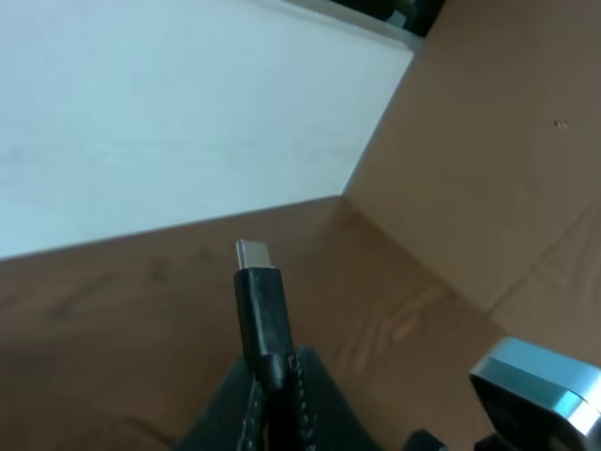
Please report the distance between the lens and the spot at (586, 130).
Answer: 66.7 cm, roughly.
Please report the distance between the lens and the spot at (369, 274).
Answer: 78.2 cm, roughly.
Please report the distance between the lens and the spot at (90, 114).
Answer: 44.3 cm, roughly.
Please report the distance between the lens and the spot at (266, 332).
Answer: 7.8 cm, roughly.
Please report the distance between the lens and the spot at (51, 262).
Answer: 49.9 cm, roughly.
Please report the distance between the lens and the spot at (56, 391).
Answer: 38.2 cm, roughly.
